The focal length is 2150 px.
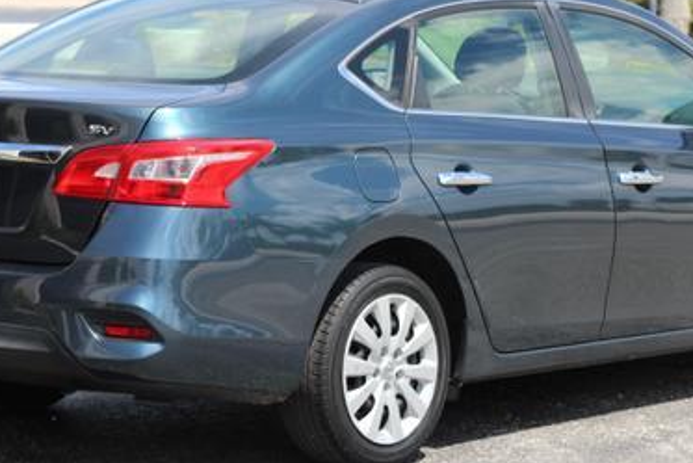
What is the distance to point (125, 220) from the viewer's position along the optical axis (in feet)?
20.7

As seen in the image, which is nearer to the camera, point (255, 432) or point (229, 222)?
point (229, 222)

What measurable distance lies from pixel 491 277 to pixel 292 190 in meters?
0.97

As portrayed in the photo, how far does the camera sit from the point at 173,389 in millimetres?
6439

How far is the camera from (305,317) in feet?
21.6

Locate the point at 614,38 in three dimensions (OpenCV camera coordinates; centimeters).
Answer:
(100, -72, 799)

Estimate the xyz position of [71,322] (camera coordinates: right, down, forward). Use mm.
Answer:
(-810, 268, 6327)

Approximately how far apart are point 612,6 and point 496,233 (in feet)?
4.21

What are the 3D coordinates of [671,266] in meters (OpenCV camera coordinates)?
(1.20, 0.13, 7.90)

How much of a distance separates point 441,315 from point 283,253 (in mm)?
782

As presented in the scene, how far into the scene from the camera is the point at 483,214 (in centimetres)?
713

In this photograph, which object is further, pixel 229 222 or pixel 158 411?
pixel 158 411

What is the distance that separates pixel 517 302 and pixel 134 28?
1.62 m

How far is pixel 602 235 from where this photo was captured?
7.58m

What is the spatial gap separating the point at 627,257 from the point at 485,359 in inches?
30.4

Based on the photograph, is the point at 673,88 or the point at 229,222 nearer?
the point at 229,222

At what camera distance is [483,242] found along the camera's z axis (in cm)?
714

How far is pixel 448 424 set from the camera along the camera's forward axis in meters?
7.80

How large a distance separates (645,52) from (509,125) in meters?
1.02

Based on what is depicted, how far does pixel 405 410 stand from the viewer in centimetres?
698

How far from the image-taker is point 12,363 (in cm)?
646
